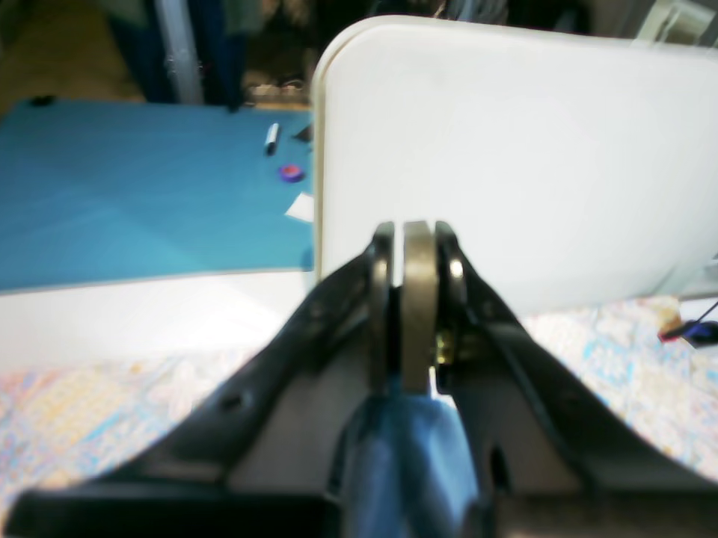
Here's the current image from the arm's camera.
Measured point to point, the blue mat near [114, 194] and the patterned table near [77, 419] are 52.0 centimetres apart.
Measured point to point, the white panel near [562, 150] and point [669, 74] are 14.3 centimetres apart.
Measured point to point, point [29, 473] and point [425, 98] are 64.0 centimetres apart.
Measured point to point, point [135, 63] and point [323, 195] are 113.6 centimetres apart.
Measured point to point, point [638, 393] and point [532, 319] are 20.5 centimetres apart.
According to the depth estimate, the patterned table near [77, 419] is 58.8 centimetres from the camera.
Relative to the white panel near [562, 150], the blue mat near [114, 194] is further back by 46.9 centimetres.
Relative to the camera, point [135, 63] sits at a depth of 127.7 centimetres.
